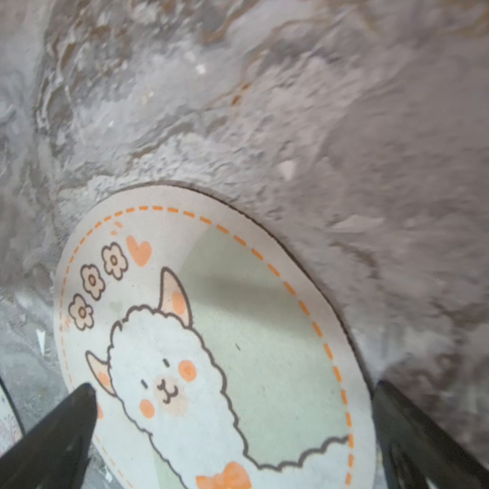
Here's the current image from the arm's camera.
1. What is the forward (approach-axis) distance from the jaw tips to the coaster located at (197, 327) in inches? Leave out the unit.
1.4
